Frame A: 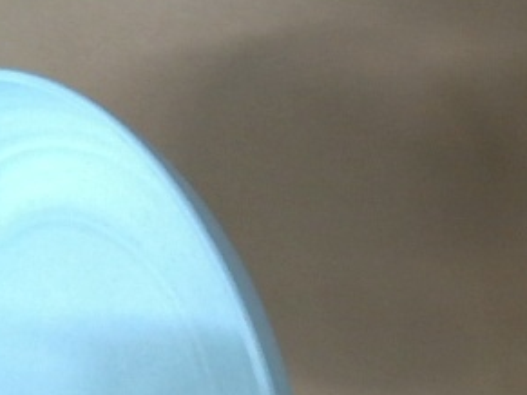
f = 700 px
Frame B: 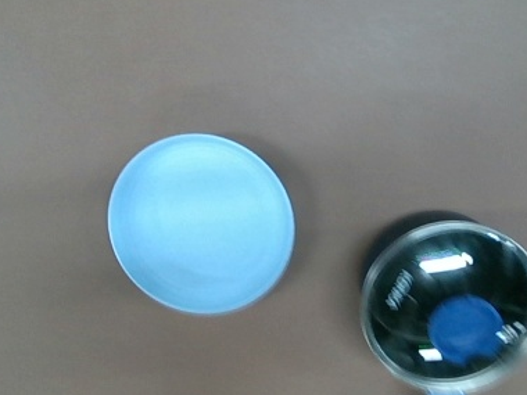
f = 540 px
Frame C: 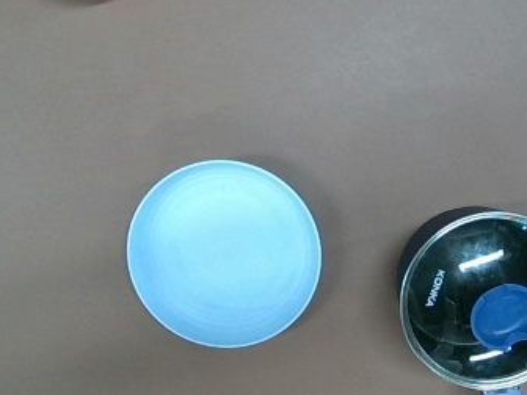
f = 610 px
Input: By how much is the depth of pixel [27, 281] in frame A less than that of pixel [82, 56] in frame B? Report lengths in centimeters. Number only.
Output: 36.4
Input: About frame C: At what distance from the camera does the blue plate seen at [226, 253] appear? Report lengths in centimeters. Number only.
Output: 64.9
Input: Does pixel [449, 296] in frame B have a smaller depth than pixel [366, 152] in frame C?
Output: yes
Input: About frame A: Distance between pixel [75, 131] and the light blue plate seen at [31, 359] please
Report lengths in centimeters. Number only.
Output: 7.6
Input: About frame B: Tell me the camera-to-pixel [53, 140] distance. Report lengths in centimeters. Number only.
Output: 59.2
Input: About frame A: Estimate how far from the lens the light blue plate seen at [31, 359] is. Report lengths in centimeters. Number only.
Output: 21.4
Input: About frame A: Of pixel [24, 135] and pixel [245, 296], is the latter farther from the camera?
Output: no
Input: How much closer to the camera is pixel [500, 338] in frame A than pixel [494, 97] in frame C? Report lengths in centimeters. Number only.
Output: 25.6
